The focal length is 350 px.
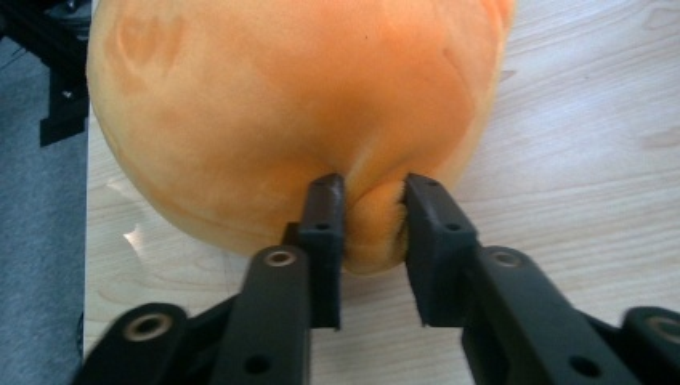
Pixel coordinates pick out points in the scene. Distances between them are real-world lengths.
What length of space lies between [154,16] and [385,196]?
7.8cm

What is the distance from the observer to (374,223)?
9.7cm

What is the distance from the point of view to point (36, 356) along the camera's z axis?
35.76 inches

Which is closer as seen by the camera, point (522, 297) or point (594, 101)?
point (522, 297)

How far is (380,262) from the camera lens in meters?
0.100

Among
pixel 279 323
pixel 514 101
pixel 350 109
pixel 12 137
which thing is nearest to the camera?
pixel 279 323

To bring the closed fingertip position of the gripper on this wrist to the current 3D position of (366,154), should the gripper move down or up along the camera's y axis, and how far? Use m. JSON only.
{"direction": "up", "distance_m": 0.018}

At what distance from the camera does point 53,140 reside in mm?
1094

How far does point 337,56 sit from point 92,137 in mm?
191

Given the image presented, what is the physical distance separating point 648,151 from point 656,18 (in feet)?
0.225

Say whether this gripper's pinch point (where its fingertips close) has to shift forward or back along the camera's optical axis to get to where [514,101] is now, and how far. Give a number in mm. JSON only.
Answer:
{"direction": "forward", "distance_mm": 48}

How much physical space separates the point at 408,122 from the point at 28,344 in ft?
4.146

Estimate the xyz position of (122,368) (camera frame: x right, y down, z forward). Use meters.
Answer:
(-0.032, 0.026, 0.051)

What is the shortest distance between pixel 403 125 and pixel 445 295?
0.044 m

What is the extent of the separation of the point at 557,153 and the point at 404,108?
97 millimetres

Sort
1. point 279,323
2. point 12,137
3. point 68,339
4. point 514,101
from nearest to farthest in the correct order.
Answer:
point 279,323
point 514,101
point 68,339
point 12,137

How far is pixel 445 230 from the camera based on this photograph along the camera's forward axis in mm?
78

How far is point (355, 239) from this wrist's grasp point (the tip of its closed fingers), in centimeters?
1.7

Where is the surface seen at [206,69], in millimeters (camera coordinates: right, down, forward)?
(-39, -36, 100)

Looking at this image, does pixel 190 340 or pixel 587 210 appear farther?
pixel 587 210

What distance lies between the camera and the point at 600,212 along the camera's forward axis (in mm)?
140

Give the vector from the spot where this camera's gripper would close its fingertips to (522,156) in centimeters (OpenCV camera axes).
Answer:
(7.1, -2.4, 3.9)

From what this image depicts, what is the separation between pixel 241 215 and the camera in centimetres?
9.9

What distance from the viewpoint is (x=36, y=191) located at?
108.0 cm

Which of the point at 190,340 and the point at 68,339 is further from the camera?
the point at 68,339

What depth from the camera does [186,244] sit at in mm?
171

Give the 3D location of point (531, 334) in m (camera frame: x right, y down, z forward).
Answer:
(0.030, 0.022, 0.054)
